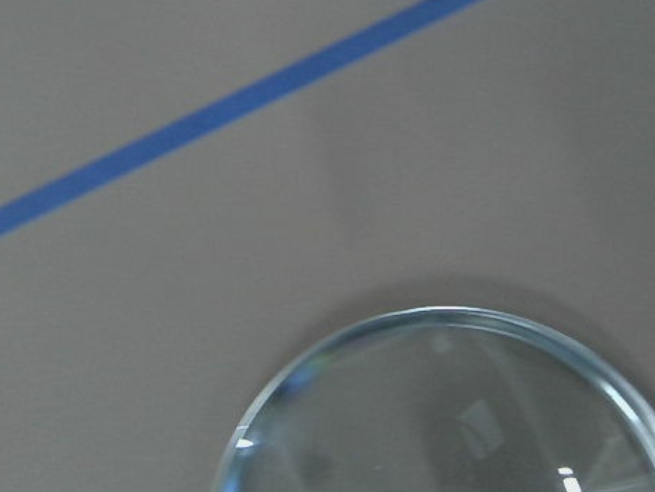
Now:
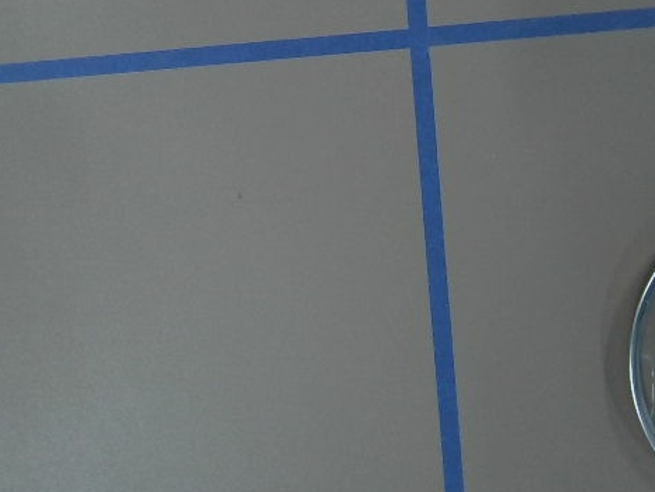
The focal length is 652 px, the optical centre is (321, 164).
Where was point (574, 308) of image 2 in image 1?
out of view
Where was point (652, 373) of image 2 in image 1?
out of view
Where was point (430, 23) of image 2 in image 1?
out of view
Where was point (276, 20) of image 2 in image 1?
out of view
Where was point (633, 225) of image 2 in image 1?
[186, 446]
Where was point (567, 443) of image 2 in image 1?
out of view
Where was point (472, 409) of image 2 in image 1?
out of view
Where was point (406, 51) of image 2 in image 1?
out of view
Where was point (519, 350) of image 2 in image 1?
out of view
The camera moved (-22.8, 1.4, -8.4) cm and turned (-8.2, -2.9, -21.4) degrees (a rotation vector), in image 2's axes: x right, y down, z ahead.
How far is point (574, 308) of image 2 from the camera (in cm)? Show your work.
Same point in image 1: out of view, so can't triangulate
Depth ≈ 34.1 cm
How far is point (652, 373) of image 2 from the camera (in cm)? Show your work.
Same point in image 1: out of view, so can't triangulate
Depth ≈ 33.8 cm
